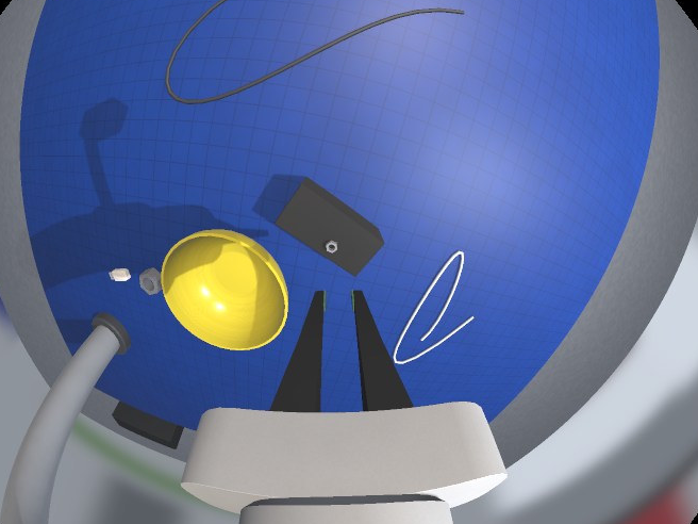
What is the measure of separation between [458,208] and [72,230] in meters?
0.568

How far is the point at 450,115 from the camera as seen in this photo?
23.8cm

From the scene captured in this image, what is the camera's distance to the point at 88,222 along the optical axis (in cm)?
26.0

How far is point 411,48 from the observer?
20.5cm

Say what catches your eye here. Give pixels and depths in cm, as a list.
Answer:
- bowl (226,289): 31.5 cm
- nut (331,249): 24.9 cm
- plug (119,275): 29.2 cm
- box (329,226): 24.2 cm

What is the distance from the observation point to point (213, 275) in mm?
305

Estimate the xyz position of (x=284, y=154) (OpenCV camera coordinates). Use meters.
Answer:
(-0.065, -0.109, 0.252)

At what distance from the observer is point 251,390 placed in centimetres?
41.7

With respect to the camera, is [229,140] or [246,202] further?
[246,202]

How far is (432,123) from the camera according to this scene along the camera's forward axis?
0.794 feet

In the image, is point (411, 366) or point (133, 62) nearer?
point (133, 62)

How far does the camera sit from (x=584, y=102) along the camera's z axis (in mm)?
215

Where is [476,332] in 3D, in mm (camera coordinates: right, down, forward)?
(199, 109, 374)

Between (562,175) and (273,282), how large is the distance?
400 millimetres

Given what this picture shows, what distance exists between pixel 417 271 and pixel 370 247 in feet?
0.311

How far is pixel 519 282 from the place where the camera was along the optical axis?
1.102ft

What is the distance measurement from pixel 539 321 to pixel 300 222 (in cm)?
42.5

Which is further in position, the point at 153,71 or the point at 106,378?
the point at 106,378
